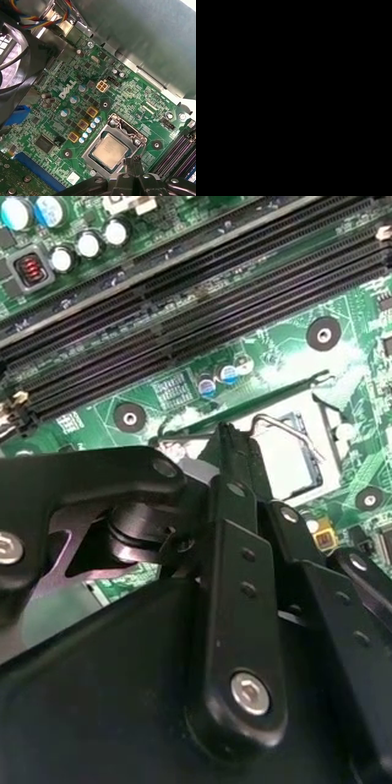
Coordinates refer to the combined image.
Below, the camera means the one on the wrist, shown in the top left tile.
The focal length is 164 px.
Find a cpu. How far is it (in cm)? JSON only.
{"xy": [110, 150], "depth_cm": 18.4}
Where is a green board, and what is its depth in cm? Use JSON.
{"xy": [127, 99], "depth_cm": 18.8}
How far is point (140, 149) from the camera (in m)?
0.188
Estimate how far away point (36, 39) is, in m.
0.115
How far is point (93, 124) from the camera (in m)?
0.184
